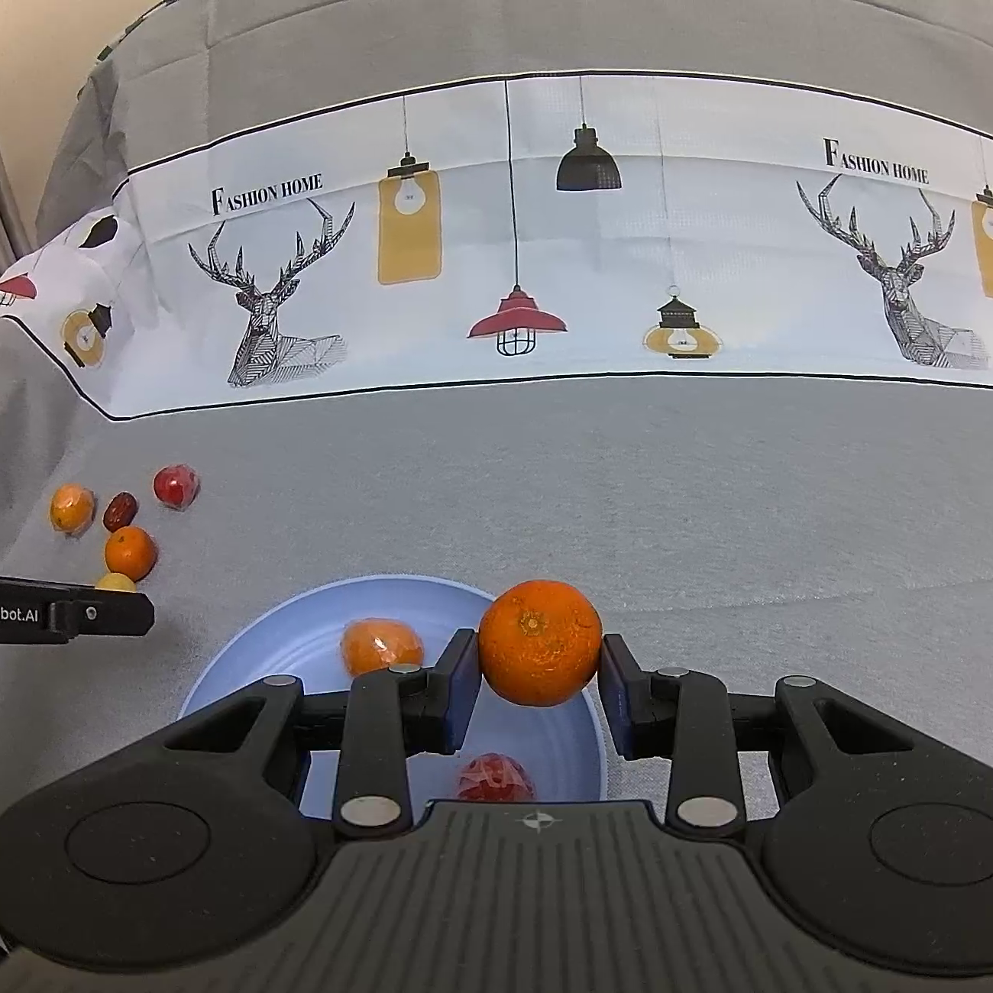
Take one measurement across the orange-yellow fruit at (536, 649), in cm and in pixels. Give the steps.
True size: about 3.3 cm
Endpoints: (529, 705), (547, 580)
Size in pixels = sqrt((547 - 529)^2 + (705 - 580)^2) = 126 px
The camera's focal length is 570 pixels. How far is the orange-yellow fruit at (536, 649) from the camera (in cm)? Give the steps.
Depth = focal length * true size / size in pixels = 570 * 3.3 / 126 = 14.9 cm
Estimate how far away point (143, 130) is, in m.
0.408
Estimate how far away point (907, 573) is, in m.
0.281
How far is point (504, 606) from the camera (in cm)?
14.5
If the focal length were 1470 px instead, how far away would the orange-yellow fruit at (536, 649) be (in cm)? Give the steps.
Depth = focal length * true size / size in pixels = 1470 * 3.3 / 126 = 38.5 cm
